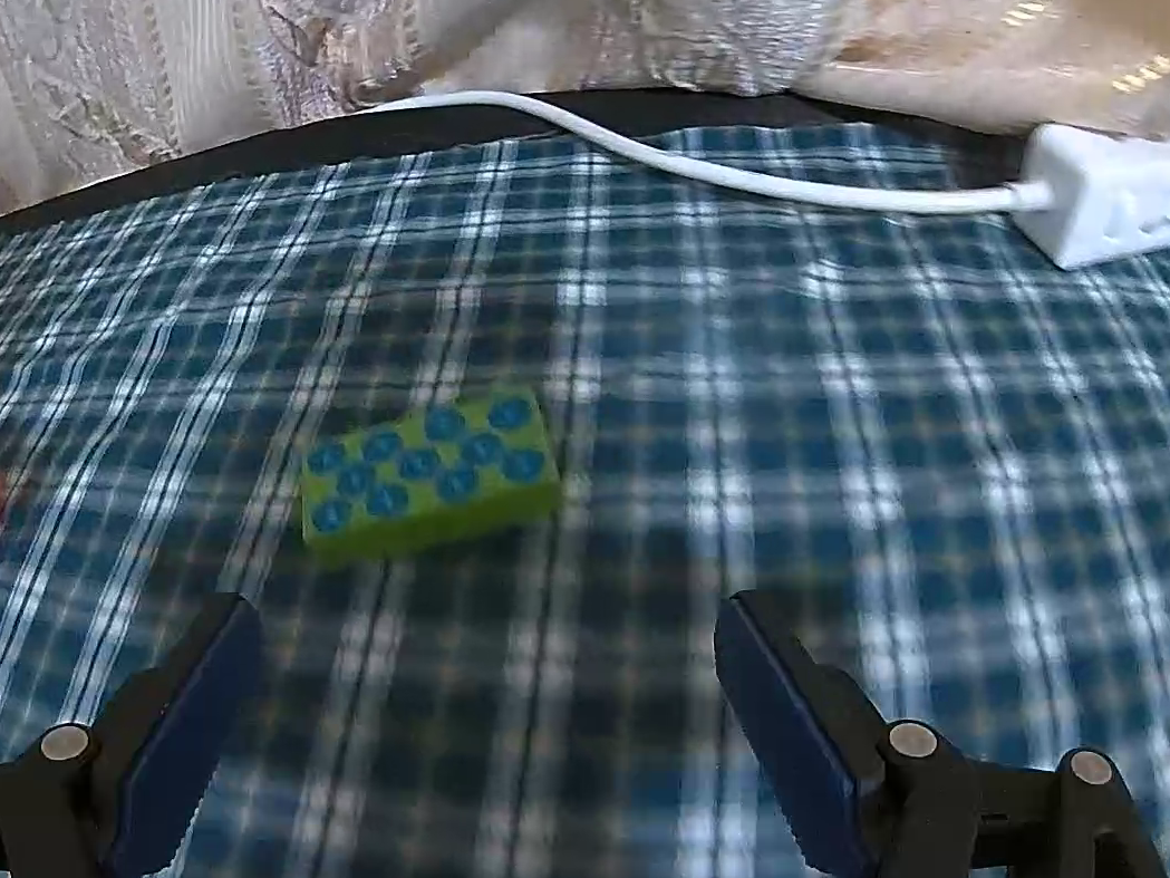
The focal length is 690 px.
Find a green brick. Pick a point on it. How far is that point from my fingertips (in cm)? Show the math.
Where the fingertips would meet: at (499, 603), depth ≈ 12.9 cm
Green brick: at (454, 472), depth ≈ 15.5 cm
Forward = object depth - fingertip depth = 15.5 - 12.9 = 2.6 cm
Right of the fingertips ≈ -1.0 cm
Down from the fingertips ≈ -2.3 cm
Straight-line distance = √(forward² + right² + down²) = √(2.6² + (-1.0)² + (-2.3)²) = 3.6 cm
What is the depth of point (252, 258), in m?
0.260
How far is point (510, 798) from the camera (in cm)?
11.9
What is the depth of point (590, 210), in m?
0.236
